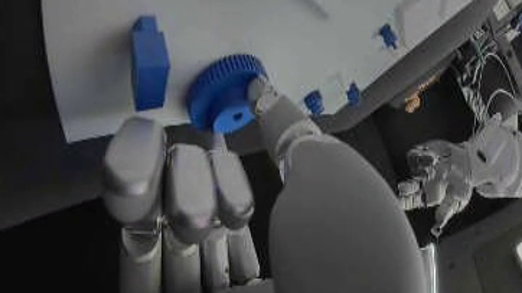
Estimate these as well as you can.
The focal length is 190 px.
Question: What distance separates the blue gear @ column 217, row 101 from the camera? Answer in a sentence.
Answer: It's about 0.12 m away.

Question: Longest visible extent of the small blue block @ column 150, row 54? Tell me briefly.
Answer: Roughly 0.03 m at its longest.

